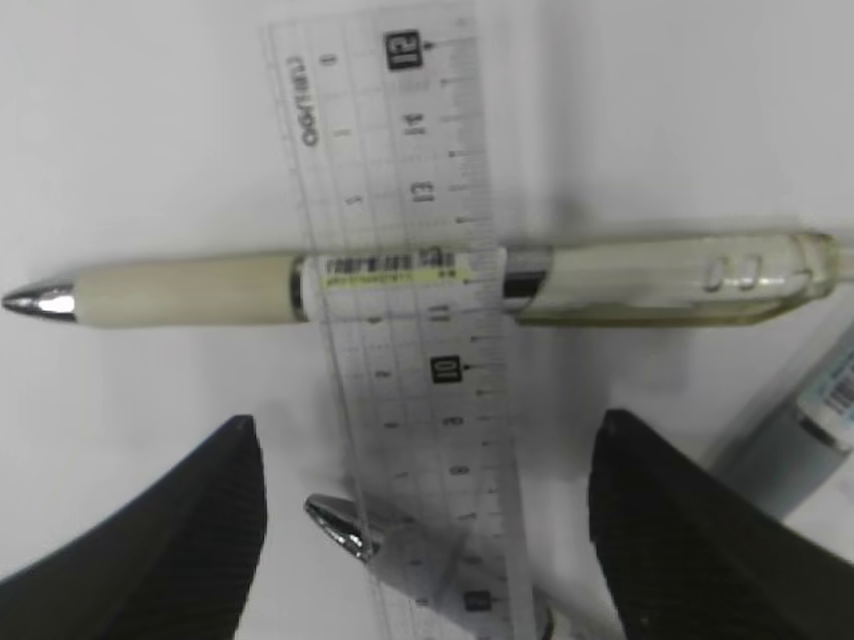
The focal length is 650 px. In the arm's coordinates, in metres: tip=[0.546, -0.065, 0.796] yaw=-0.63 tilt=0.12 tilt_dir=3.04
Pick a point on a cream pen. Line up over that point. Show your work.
Cream pen: pixel (188, 288)
Where the gripper would land: (423, 432)
Offset right in the picture ≈ -0.039 m
Offset up in the picture ≈ 0.028 m
Picture right, in the arm's axes = (cos(yaw), sin(yaw)) = (cos(-0.63), sin(-0.63)) = (0.808, -0.589)
Picture up, in the arm's axes = (-sin(yaw), cos(yaw)) = (0.589, 0.808)
Move = offset right × picture right + offset up × picture up = -0.039 × (0.808, -0.589) + 0.028 × (0.589, 0.808) = (-0.015, 0.046) m
Target = tip + move = (0.546, -0.065) + (-0.015, 0.046) = (0.531, -0.019) m
Distance to move = √((-0.015)² + 0.046²) = 0.048 m
Already lined up (within 0.02 m)? 0.048 ≥ 0.02, so no
